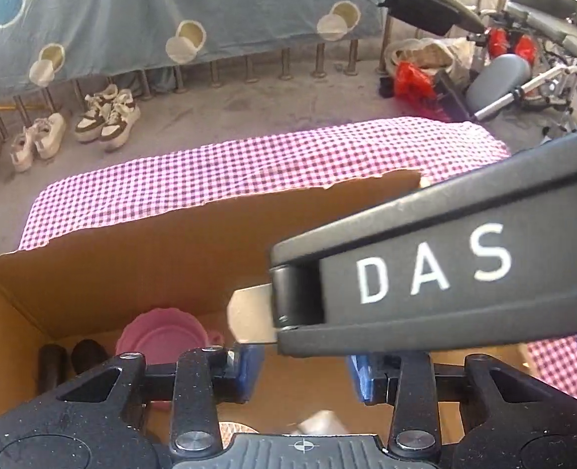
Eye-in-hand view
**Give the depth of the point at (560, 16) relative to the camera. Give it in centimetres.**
Roughly 92.5 cm.

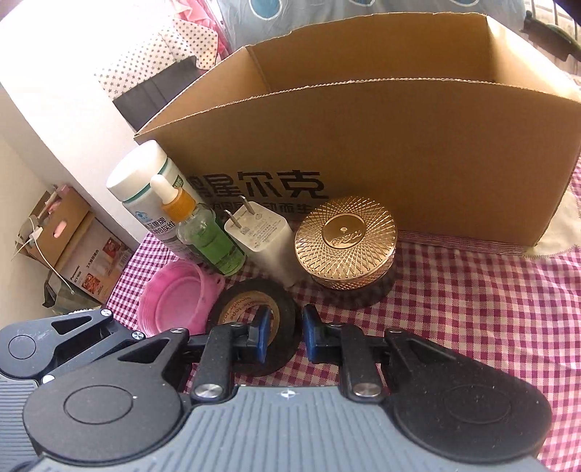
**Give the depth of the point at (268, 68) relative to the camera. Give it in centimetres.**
Roughly 29.0 cm.

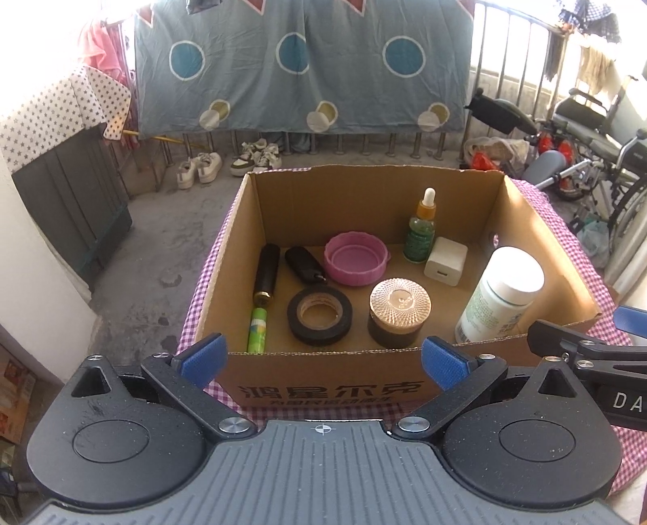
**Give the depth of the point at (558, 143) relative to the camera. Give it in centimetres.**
Roughly 106.8 cm.

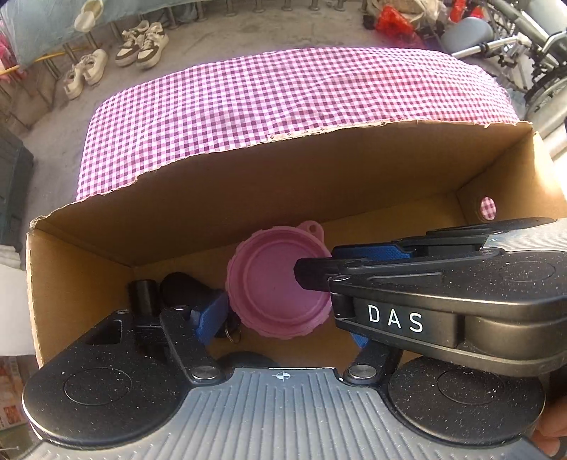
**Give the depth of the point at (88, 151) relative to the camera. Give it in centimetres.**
Roughly 20.6 cm.

